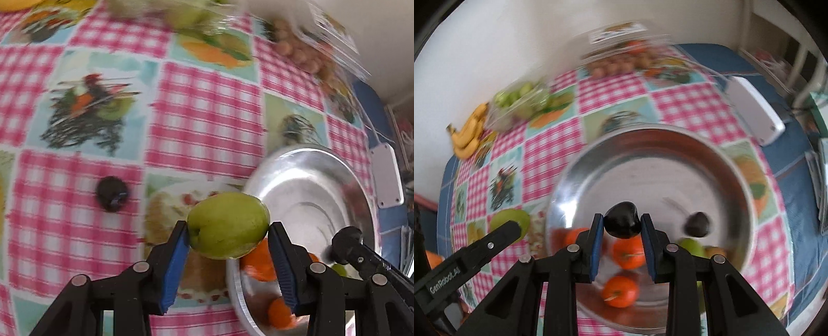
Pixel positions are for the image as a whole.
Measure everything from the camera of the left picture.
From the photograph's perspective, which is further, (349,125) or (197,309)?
(349,125)

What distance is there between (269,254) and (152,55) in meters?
0.232

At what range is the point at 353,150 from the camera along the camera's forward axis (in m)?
0.297

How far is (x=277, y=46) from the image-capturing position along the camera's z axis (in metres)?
0.291

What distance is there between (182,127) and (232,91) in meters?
0.079

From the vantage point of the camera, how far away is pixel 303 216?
223 mm

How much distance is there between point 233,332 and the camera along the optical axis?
0.158 metres

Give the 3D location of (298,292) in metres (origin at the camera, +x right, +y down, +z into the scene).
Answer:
(0.031, 0.044, 0.061)

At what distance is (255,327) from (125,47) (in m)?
0.299

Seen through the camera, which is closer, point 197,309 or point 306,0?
point 197,309

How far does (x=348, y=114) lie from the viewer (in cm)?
32.0

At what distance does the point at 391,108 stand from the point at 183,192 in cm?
66.7

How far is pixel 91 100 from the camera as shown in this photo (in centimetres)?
17.7

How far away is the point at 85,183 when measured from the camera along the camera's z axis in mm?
157

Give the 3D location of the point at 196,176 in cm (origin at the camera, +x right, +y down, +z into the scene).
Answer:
(-1.0, 0.8, 19.3)

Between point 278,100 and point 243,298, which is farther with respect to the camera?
point 278,100

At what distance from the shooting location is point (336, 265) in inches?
7.87
